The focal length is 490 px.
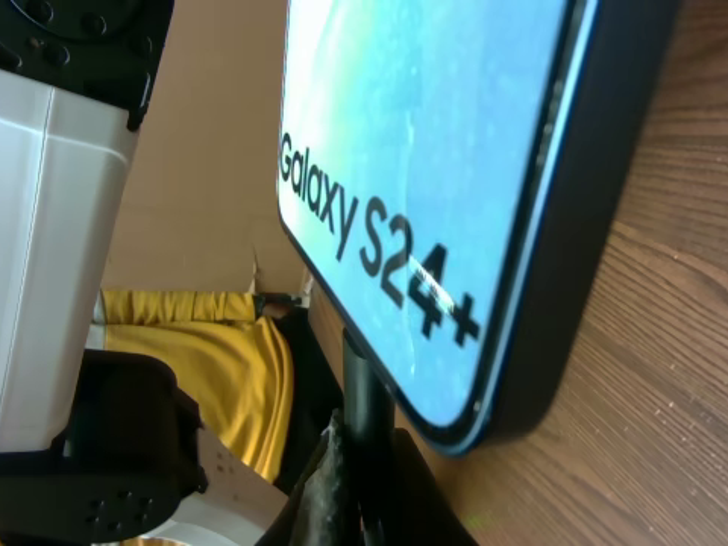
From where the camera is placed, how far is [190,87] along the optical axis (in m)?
0.77

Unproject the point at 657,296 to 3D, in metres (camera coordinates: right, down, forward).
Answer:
(0.182, 0.014, 0.296)

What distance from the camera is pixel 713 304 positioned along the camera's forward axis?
10.40 inches

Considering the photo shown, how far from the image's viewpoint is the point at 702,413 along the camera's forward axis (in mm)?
268

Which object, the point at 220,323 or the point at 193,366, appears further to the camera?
the point at 220,323

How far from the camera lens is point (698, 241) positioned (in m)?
0.27

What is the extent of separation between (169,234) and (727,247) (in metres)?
0.79

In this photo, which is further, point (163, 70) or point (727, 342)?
point (163, 70)

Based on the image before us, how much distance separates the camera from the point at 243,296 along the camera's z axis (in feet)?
3.13

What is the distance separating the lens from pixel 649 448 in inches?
11.74

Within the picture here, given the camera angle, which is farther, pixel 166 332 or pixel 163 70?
pixel 166 332

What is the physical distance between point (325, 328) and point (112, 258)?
37.8 centimetres

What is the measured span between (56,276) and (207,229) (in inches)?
25.26

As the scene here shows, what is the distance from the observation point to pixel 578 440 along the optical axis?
351 mm

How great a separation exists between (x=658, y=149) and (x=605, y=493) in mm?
230

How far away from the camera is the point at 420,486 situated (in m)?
0.07

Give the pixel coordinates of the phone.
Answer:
[402, 137]

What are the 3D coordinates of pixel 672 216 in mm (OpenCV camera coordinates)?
(186, -34, 288)
